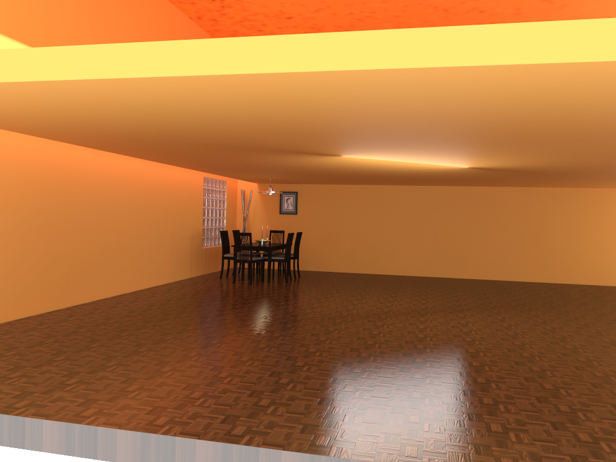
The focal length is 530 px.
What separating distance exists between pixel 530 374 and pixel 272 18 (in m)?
6.75

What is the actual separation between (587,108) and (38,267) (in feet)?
16.6

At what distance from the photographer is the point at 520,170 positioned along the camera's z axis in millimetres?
6599

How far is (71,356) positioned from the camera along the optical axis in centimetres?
391

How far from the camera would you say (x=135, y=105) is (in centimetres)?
323

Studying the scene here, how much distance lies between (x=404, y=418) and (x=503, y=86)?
177cm

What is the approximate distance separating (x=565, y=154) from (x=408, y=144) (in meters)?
1.57

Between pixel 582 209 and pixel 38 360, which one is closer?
pixel 38 360

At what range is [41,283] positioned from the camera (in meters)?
5.46

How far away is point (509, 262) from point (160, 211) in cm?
623

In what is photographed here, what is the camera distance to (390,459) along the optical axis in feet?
7.79

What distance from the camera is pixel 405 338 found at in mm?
4775

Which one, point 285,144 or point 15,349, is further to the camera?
point 285,144

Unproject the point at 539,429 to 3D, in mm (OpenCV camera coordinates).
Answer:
(1203, 1029, 2768)

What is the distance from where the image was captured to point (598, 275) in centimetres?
942

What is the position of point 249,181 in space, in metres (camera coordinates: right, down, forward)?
(-1.12, -0.95, 10.33)

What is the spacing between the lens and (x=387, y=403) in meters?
3.08

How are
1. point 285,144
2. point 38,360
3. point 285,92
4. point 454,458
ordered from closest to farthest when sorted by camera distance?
point 454,458
point 285,92
point 38,360
point 285,144

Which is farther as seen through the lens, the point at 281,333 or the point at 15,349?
the point at 281,333

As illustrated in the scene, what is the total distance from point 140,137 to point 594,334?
466 cm

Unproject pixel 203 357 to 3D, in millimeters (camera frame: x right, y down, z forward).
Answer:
(-777, 943, 3972)

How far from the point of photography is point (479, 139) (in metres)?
4.18

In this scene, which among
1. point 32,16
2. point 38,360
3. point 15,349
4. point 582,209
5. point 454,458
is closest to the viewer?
point 454,458
